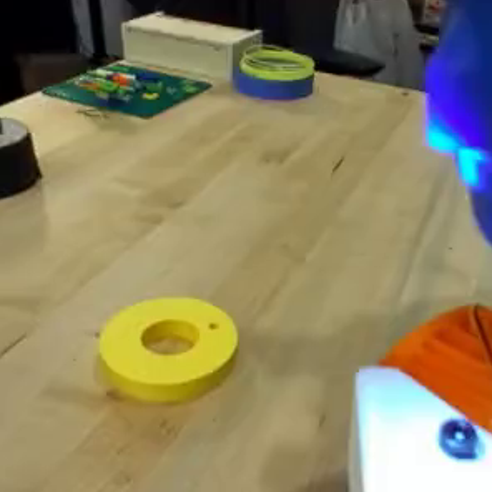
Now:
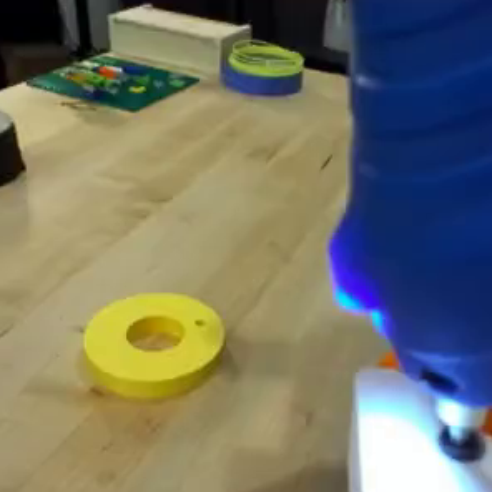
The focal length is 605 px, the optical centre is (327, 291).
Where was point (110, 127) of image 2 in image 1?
[124, 134]
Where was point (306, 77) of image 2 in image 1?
[317, 80]
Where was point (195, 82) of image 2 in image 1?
[207, 87]
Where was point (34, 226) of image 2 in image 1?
[50, 233]
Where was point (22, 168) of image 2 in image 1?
[38, 176]
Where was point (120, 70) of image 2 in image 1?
[133, 77]
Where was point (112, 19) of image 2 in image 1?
[125, 27]
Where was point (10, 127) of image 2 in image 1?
[27, 135]
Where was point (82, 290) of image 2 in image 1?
[97, 295]
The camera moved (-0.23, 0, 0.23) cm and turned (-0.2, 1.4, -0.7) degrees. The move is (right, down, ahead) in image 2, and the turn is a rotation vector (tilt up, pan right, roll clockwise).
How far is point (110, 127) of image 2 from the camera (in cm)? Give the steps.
Same point in image 1: (124, 134)
Lens distortion: small
Without the rotation = (124, 134) rotated by (0.2, -1.4, 0.7) degrees = (109, 128)
Parallax in x = 109 − 110 = -1 px, too small to triangulate
Estimated depth ≈ 70.5 cm
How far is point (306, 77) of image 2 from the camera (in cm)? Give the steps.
Same point in image 1: (317, 80)
Lens distortion: small
Without the rotation = (317, 80) rotated by (0.2, -1.4, 0.7) degrees = (305, 77)
Parallax in x = 305 − 306 = -1 px, too small to triangulate
Estimated depth ≈ 95.1 cm
